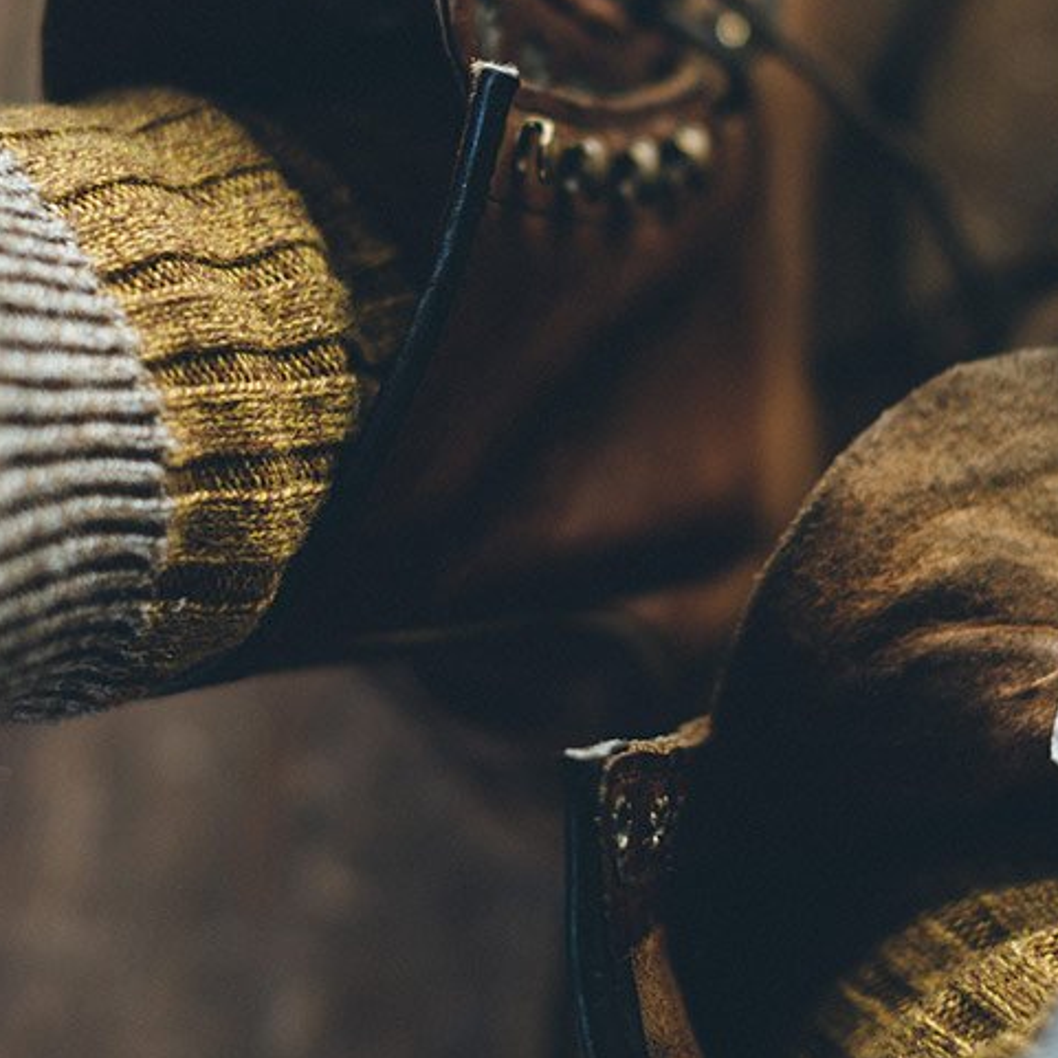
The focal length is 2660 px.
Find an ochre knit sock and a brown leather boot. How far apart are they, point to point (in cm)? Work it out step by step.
Ochre knit sock: pixel (141, 386), depth ≈ 43.9 cm
Brown leather boot: pixel (568, 49), depth ≈ 55.3 cm
Offset in the image plane ≈ 9.8 cm
Depth offset = 55.3 − 43.9 = 11.4 cm
Straight-line distance = √(offset in the image plane² + depth offset²) = √(9.8² + 11.4²) = 15.0 cm
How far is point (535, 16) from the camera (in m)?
0.539
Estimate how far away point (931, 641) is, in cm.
47.9
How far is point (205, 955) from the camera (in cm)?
73.1
